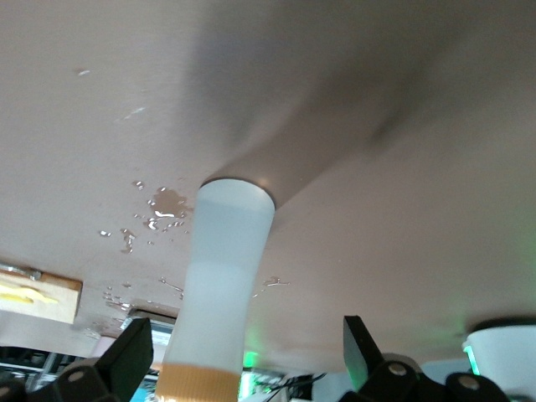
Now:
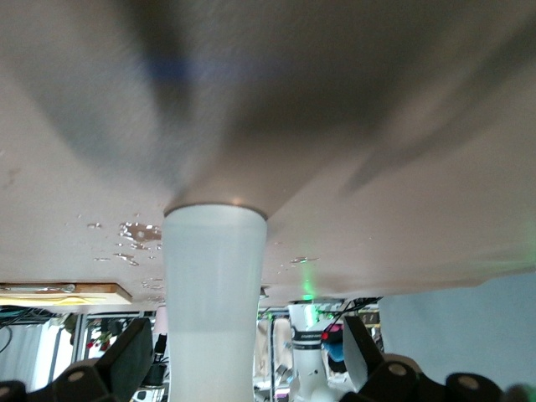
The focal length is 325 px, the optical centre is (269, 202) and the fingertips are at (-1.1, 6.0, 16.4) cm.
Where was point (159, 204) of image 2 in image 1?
[206, 171]
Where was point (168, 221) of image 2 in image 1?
[206, 188]
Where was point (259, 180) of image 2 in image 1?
[289, 164]
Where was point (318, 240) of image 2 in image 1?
[299, 253]
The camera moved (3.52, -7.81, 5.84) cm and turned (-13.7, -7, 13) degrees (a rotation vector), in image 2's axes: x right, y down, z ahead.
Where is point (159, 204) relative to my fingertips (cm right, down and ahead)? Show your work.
Same point in image 1: (206, 171)
Lens distortion: small
Without the rotation = (206, 171) rotated by (13.7, 7, -13) degrees = (230, 102)
Parallax in y = 102 - 204 = -102 px
Pixels from centre = 102 - 202 = -100 px
Depth = (focal length × move down - pixels from centre × move ahead) / parallax = (325 × (-7.81) - (-100) × 5.84) / (-102) = (-2538.25 - (-584)) / (-102) = -1954.25 / (-102) = 19.2 cm
Right of the camera = (x - centre x) × depth / focal length = (159 - 269) × 19.2 / 325 = -6.5 cm
Down from the camera = (y - centre y) × depth / focal length = (204 - 202) × 19.2 / 325 = 0.1 cm
Offset = (right, down, depth) - fingertips = (-6.5, 0.1, 19.2) - (-1.1, 6.0, 16.4) = (-5.4, -5.9, 2.8) cm
Is that point where the fingertips would close? no
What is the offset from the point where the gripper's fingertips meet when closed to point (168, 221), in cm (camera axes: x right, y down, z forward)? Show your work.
Same point in image 1: (206, 188)
Lens distortion: small
Without the rotation = (206, 188) rotated by (13.7, 7, -13) degrees = (234, 120)
Parallax in y = 120 - 221 = -101 px
Pixels from centre = 120 - 202 = -82 px
Depth = (focal length × move down - pixels from centre × move ahead) / parallax = (325 × (-7.81) - (-82) × 5.84) / (-101) = (-2538.25 - (-478.88)) / (-101) = -2059.37 / (-101) = 20.4 cm
Right of the camera = (x - centre x) × depth / focal length = (168 - 269) × 20.4 / 325 = -6.3 cm
Down from the camera = (y - centre y) × depth / focal length = (221 - 202) × 20.4 / 325 = 1.2 cm
Offset = (right, down, depth) - fingertips = (-6.3, 1.2, 20.4) - (-1.1, 6.0, 16.4) = (-5.2, -4.8, 4.0) cm
Is that point where the fingertips would close? no
